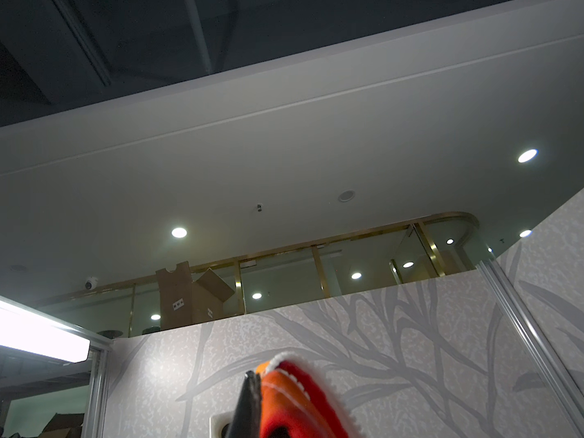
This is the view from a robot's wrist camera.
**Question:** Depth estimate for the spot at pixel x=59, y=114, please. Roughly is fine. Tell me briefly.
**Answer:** The camera sees the spot at pixel x=59, y=114 at a depth of 1.3 metres.

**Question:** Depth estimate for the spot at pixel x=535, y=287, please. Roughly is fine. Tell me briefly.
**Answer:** The camera sees the spot at pixel x=535, y=287 at a depth of 0.7 metres.

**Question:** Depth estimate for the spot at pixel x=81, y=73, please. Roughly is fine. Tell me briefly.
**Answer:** The camera sees the spot at pixel x=81, y=73 at a depth of 1.5 metres.

